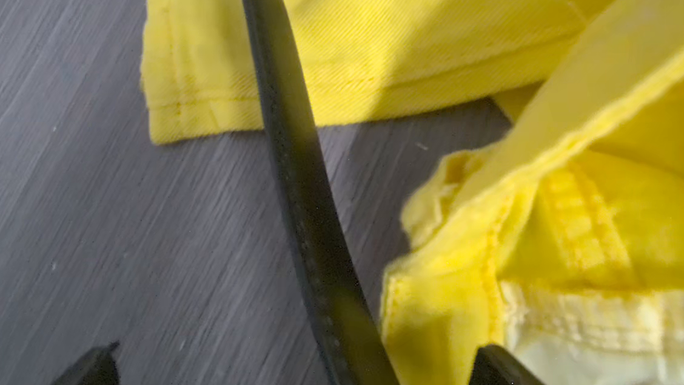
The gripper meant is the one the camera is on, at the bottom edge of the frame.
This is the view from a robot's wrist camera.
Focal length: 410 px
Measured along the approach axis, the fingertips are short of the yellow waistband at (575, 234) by 18 mm.
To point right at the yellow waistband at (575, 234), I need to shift 71 mm right and 24 mm up.
